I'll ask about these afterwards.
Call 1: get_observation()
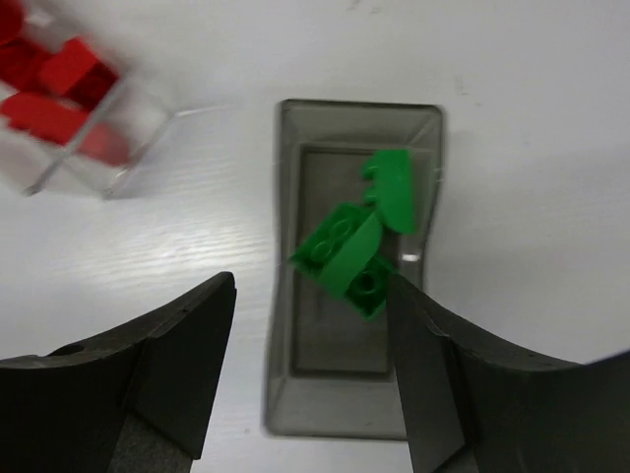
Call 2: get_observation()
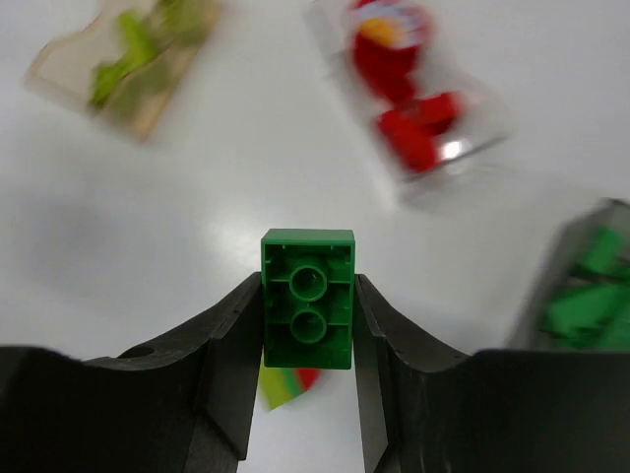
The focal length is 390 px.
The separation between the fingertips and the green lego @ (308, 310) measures 0.8in.
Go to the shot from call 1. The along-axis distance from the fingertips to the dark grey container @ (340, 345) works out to 0.9in.
